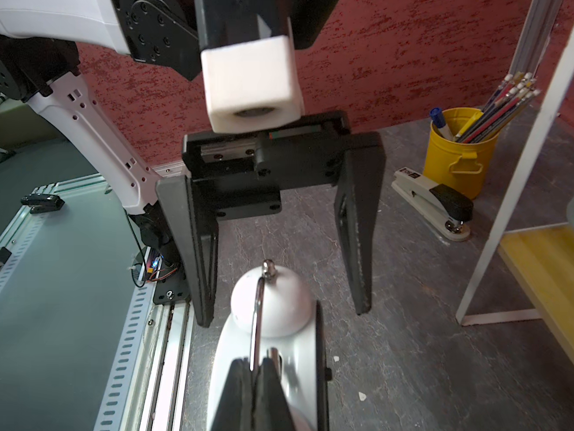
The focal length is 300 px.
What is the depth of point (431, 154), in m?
0.494
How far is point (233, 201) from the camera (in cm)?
20.8
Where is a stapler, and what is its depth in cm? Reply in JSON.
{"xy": [440, 203], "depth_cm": 46.2}
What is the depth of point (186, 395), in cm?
41.4
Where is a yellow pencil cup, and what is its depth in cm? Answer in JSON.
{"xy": [455, 163], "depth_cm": 45.6}
